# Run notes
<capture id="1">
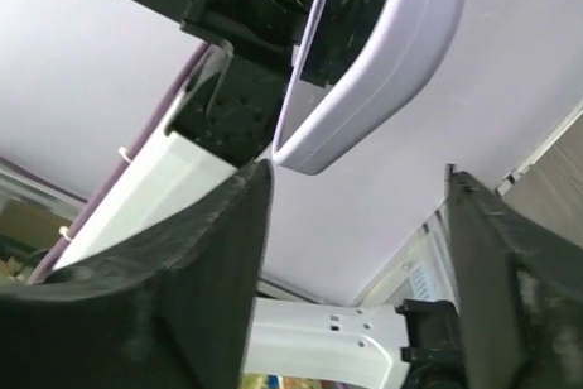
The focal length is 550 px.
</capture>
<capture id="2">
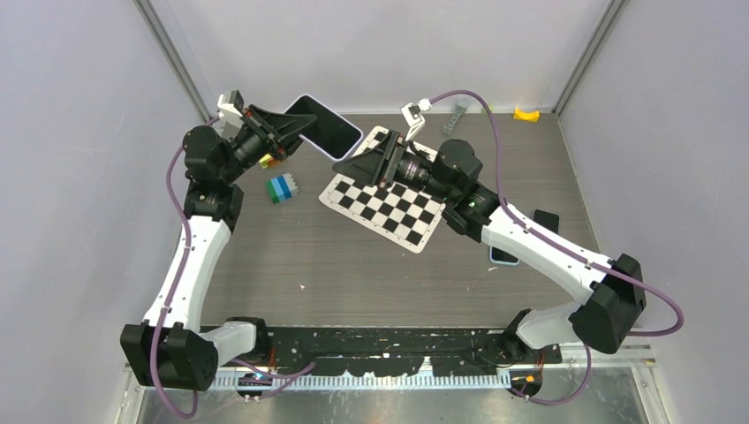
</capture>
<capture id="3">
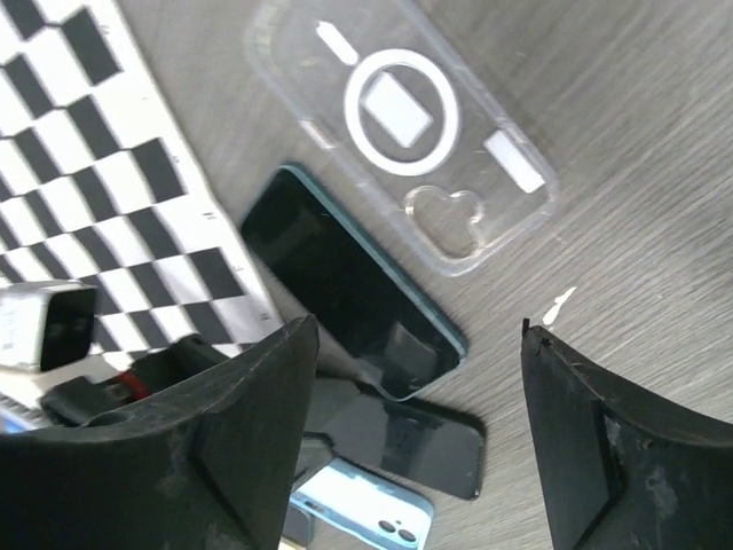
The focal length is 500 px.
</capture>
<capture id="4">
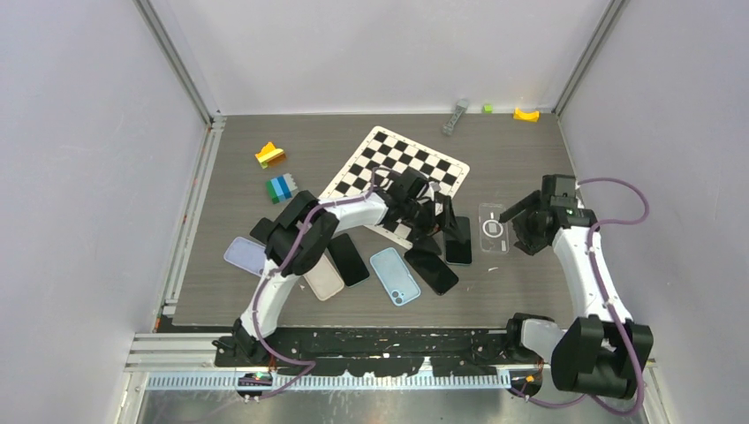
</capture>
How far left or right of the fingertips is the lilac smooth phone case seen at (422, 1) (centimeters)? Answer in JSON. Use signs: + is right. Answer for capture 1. {"right_cm": 1.2}
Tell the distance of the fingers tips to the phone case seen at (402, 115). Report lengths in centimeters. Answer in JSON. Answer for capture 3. {"value_cm": 12.0}
